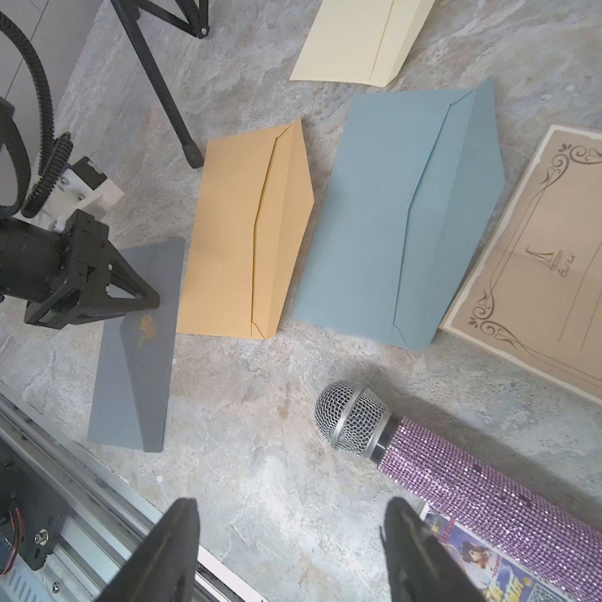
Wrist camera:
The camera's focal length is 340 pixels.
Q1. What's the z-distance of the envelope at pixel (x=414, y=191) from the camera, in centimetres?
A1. 30 centimetres, roughly.

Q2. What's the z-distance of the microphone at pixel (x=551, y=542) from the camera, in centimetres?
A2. 19 centimetres, roughly.

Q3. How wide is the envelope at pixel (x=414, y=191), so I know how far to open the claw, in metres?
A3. About 0.14 metres across.

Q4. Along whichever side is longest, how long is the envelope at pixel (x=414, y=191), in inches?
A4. 9 inches, roughly.

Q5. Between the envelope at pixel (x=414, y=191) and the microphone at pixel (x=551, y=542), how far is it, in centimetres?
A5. approx 25 centimetres

